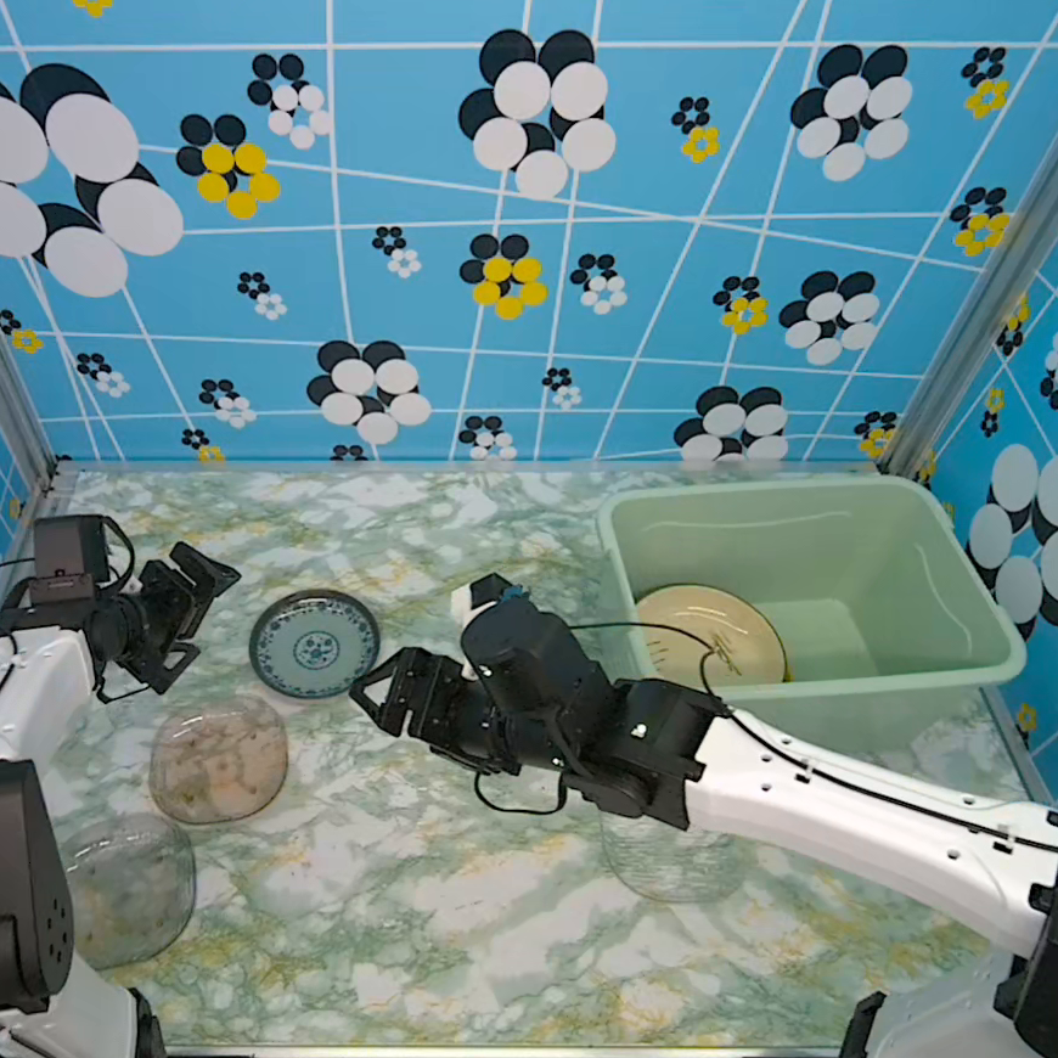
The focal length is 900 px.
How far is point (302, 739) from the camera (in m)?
0.971
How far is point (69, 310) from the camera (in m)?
1.079
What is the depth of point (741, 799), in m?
0.508
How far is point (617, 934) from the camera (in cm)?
84.6
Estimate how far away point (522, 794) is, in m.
0.934
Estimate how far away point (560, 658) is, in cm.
56.6
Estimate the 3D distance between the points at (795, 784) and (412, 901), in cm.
46.8
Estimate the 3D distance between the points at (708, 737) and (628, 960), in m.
0.410
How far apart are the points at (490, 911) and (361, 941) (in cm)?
12.6
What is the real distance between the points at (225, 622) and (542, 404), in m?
0.508
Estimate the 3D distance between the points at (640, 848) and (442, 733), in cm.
35.1
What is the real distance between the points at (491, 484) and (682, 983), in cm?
63.7
